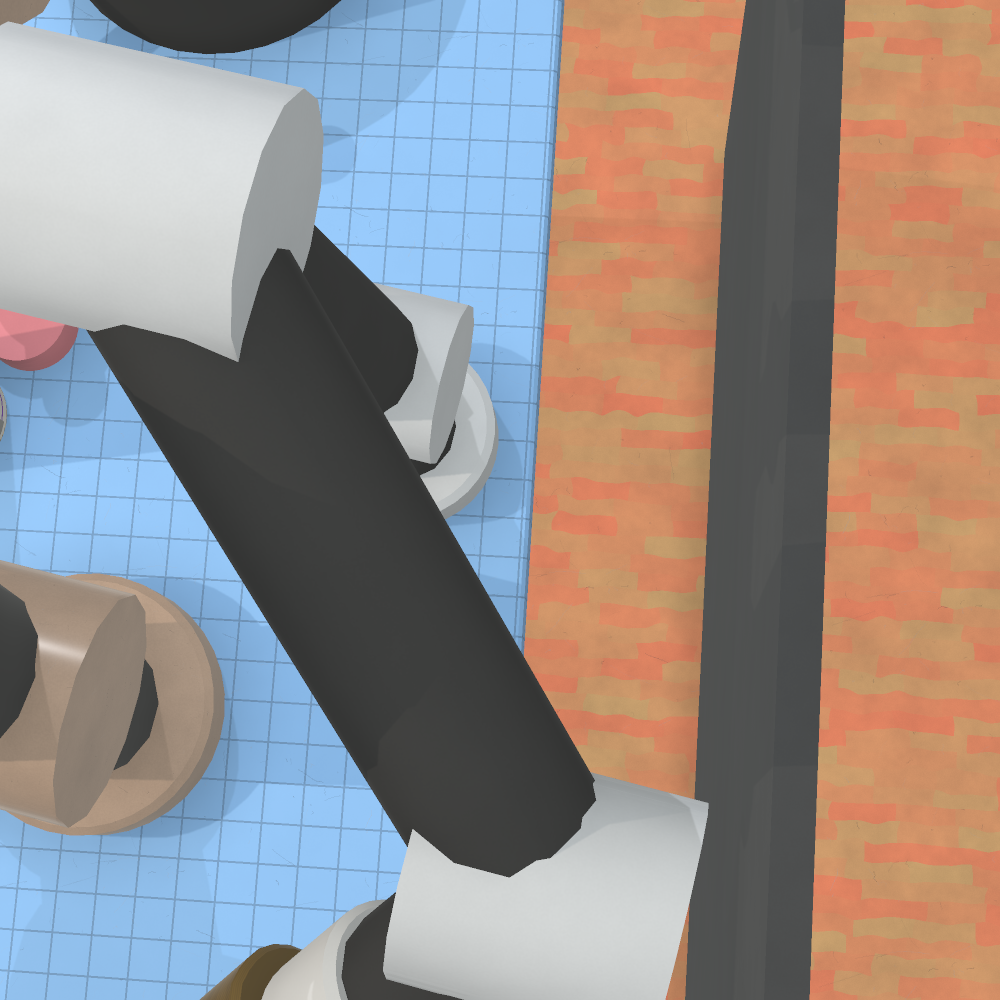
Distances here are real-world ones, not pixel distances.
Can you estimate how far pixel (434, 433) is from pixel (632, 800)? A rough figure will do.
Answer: 12 inches.
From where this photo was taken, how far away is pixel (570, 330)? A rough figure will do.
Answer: 78 inches.
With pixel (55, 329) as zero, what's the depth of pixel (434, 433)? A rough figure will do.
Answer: -7 inches.
